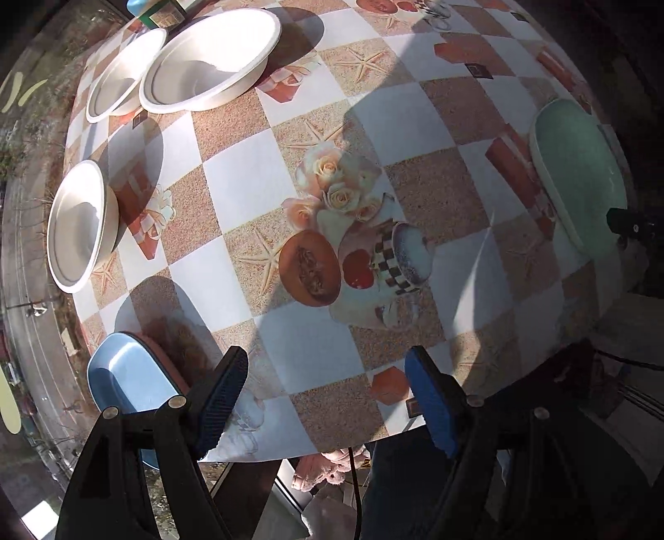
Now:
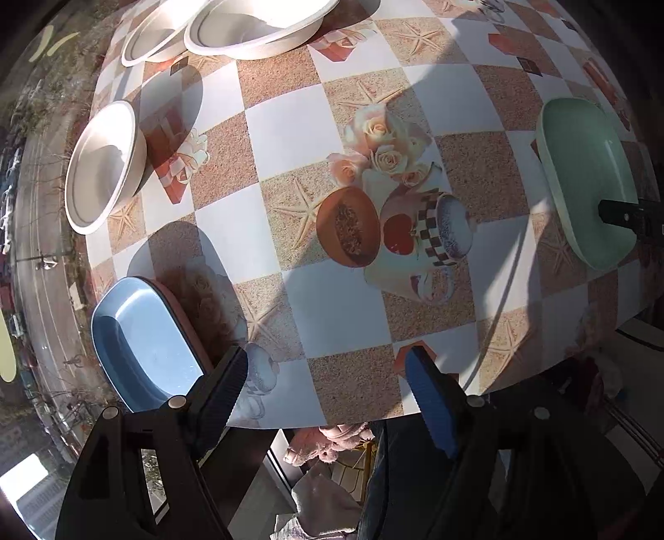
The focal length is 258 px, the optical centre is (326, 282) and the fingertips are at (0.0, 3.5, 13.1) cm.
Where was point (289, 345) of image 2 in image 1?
[271, 384]
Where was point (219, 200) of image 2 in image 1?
[189, 254]
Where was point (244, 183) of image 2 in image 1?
[209, 237]
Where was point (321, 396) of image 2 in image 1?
[308, 427]
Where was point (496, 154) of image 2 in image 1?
[449, 172]
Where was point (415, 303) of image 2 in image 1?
[383, 332]
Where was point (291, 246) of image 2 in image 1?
[258, 293]
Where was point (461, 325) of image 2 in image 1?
[432, 345]
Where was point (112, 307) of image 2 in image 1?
[105, 360]
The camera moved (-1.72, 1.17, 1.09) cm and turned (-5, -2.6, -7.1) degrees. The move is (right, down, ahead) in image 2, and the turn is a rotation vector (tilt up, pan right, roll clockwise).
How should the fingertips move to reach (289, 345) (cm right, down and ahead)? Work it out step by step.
Same point in image 1: (271, 384)
Lens distortion: too large to triangulate
Depth by eye ≈ 19.7 cm
Right of the camera ≈ -2.9 cm
Down from the camera ≈ 5.0 cm
Offset = (right, down, depth) − fingertips = (-2.9, 5.0, 19.7) − (0.0, 3.5, 13.1) = (-2.9, 1.5, 6.6) cm
Between the fingers? no
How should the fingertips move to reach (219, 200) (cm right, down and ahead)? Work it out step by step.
Same point in image 1: (189, 254)
Lens distortion: too large to triangulate
Depth by eye ≈ 18.9 cm
Right of the camera ≈ -8.6 cm
Down from the camera ≈ -6.7 cm
Offset = (right, down, depth) − fingertips = (-8.6, -6.7, 18.9) − (0.0, 3.5, 13.1) = (-8.6, -10.2, 5.8) cm
Between the fingers? no
